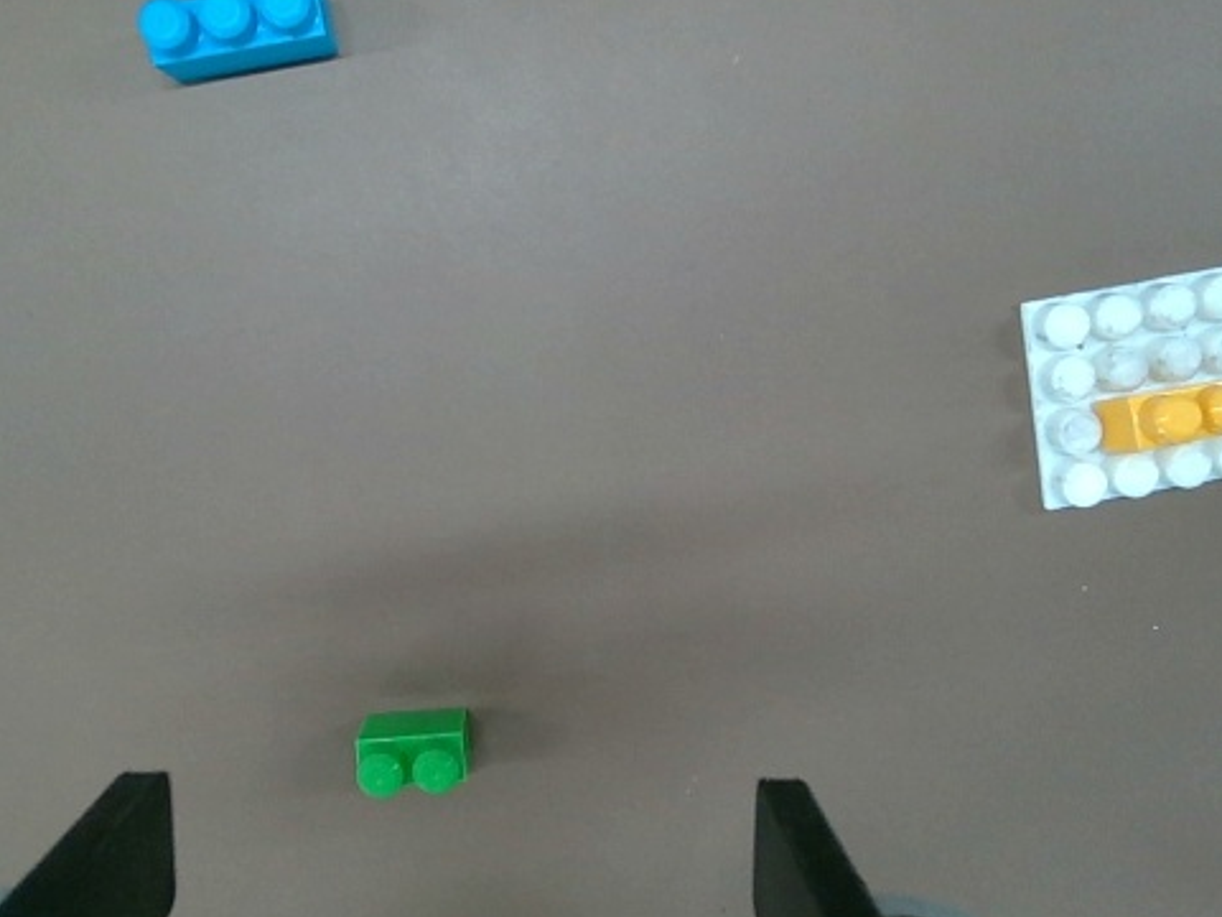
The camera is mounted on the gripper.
In top-left-origin pixel coordinates, would checking whether the y of the green brick at (406, 747) is below the y of the yellow block at (1164, 416) numerically return true?
=> No.
Suppose something hits the green brick at (406, 747) on the side next to the yellow block at (1164, 416). Does the green brick at (406, 747) move left or right in the image?
=> Left.
Turn the image a quarter turn anticlockwise: which of the yellow block at (1164, 416) or the green brick at (406, 747) is then nearer the left-hand edge?
=> The yellow block.
Suppose each object is pasted where the other one was. Is the green brick at (406, 747) now to the right or left of the yellow block at (1164, 416)?
=> Right.
